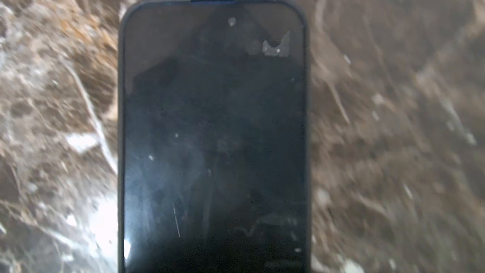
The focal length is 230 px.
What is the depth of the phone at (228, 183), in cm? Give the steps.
Actual size ≈ 7.2 cm
Edges: (119, 183), (309, 183)
Apparent size = 309 - 119 = 190 px
Distance = focal length · actual size / apparent size = 230 · 7.2 / 190 = 8.7 cm
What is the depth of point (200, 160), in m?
0.089
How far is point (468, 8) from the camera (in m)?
0.098
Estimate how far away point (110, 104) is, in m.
0.105
